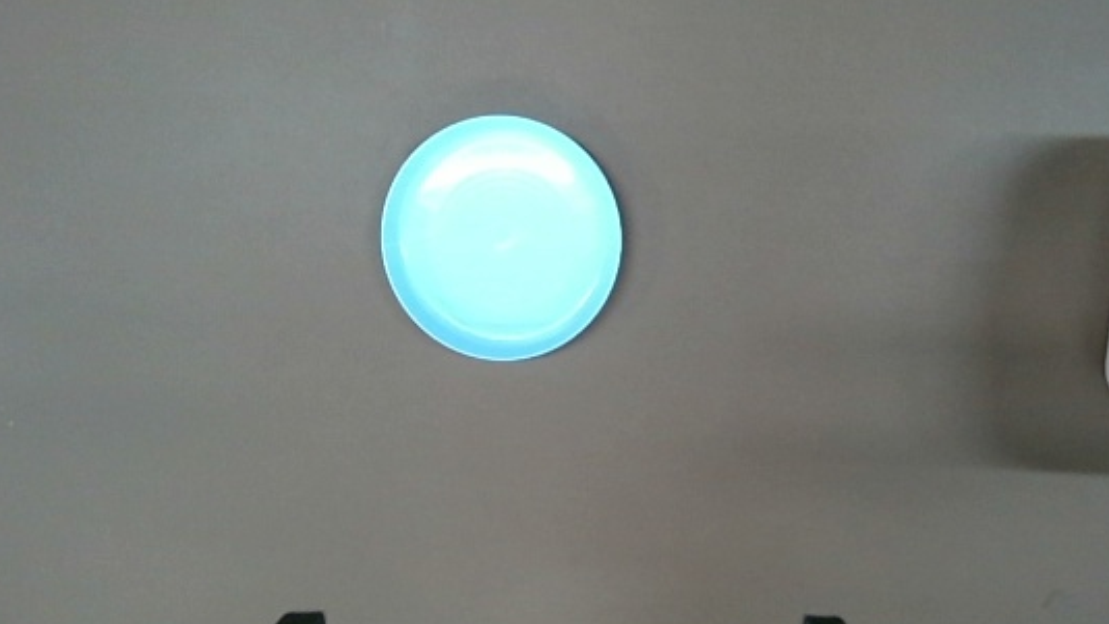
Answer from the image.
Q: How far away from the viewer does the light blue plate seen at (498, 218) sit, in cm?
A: 61.7
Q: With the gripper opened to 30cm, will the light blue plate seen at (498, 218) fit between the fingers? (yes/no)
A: yes
